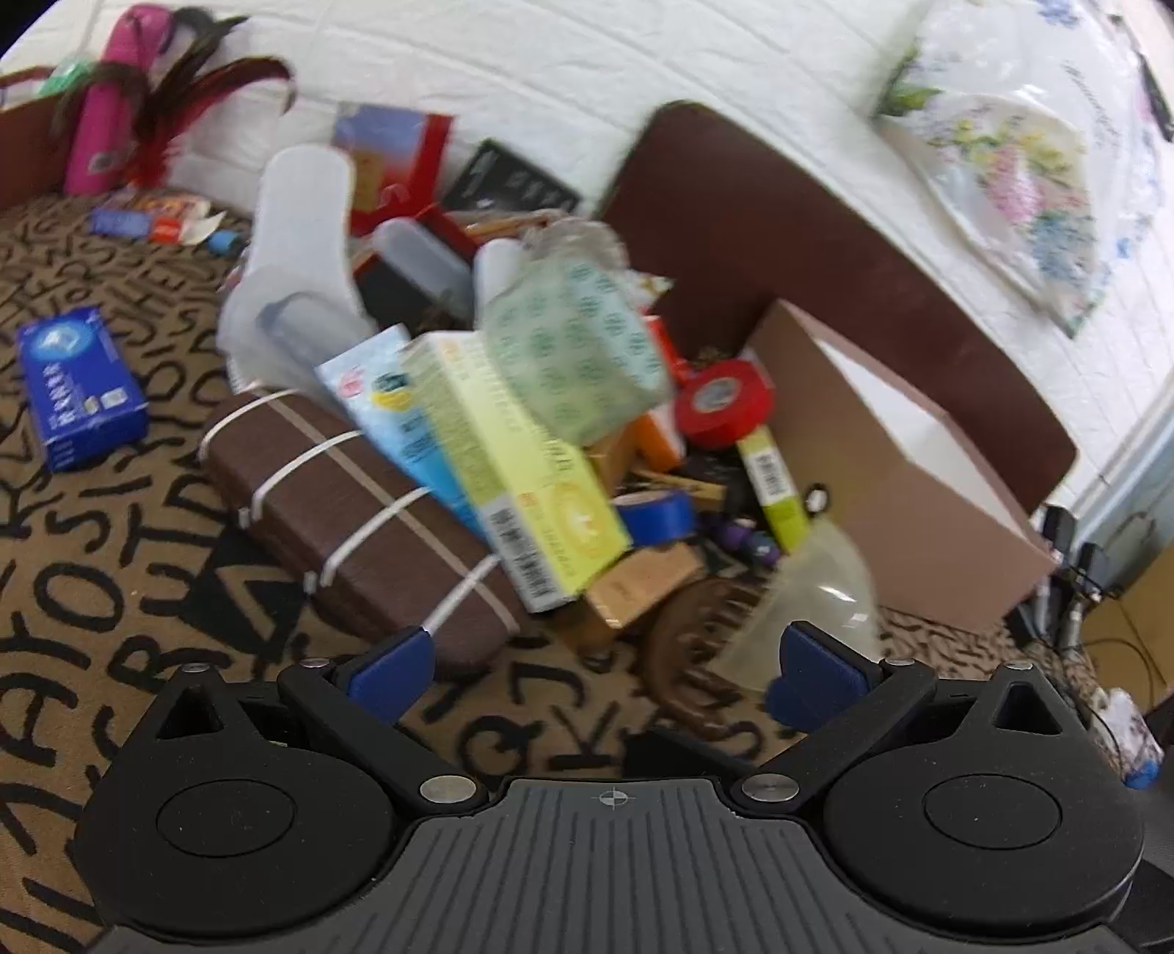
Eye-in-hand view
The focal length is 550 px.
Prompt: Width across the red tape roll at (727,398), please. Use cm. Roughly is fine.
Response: 7 cm

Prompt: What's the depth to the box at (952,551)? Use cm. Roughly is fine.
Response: 37 cm

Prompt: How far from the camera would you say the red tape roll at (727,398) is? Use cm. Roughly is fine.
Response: 38 cm

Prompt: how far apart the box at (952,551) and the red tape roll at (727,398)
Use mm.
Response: 217 mm

